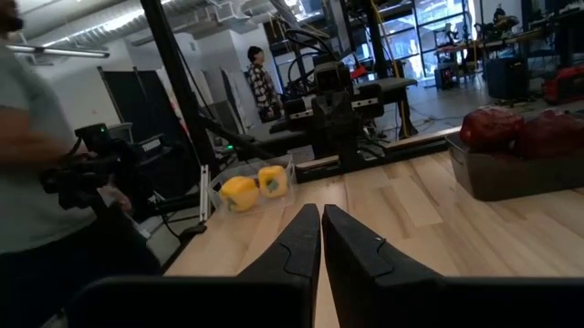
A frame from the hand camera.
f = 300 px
Estimate the real-world distance between point [521, 15] and point [519, 154]. In inches, please. A rough figure will do. 194 inches
Judge whether point [163, 101] lies more than 50 inches away from the camera. True or false? True
camera to point [116, 20] distance pls
In inches, please. A rough figure will do. 132 inches
depth of point [476, 245]
In inches, please. A rough figure will do. 15 inches
Assess if point [519, 154] is at a larger distance from the camera than point [171, 196]. True or false? False
Which is farther from the spot the photo was taken from, point [497, 271] or point [521, 15]? Point [521, 15]
What's the distance between point [171, 196] and point [476, 245] (inches)? A rough figure will do. 33 inches
